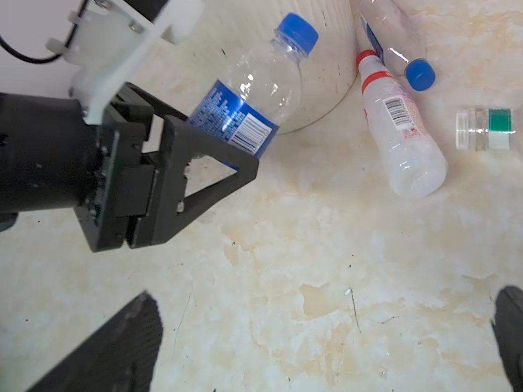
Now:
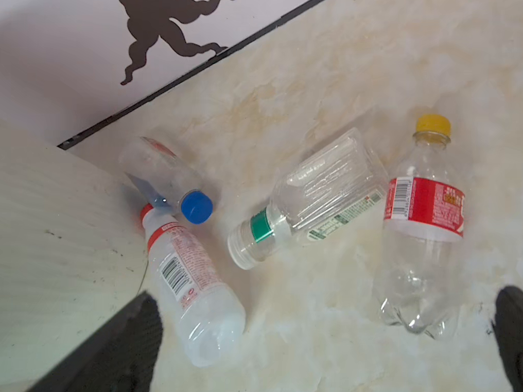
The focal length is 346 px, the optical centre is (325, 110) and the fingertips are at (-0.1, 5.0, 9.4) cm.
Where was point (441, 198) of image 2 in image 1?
out of view
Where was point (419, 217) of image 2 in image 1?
out of view
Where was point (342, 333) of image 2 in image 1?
out of view
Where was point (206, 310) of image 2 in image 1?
[425, 153]
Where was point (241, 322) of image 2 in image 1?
[436, 184]
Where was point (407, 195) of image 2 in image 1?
out of view
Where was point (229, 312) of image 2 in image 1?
[437, 168]
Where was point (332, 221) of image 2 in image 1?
out of view
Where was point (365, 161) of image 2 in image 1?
out of view
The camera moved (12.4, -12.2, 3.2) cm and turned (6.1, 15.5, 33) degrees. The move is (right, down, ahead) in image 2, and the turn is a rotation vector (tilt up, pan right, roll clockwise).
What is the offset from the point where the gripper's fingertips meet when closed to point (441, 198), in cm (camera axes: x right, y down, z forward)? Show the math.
In image 1: out of view, so can't triangulate
Depth by eye: about 25.5 cm
Right of the camera: about 8.6 cm
Down from the camera: about 6.1 cm
Offset = (right, down, depth) - fingertips = (8.6, 6.1, 25.5) - (-0.1, 5.0, 9.4) = (8.7, 1.1, 16.1) cm
Between the fingers? no
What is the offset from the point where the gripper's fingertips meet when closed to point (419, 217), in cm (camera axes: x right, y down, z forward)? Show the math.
In image 1: out of view, so can't triangulate
Depth by eye: about 25.1 cm
Right of the camera: about 6.8 cm
Down from the camera: about 7.3 cm
Offset = (right, down, depth) - fingertips = (6.8, 7.3, 25.1) - (-0.1, 5.0, 9.4) = (6.9, 2.3, 15.7) cm
Between the fingers? no
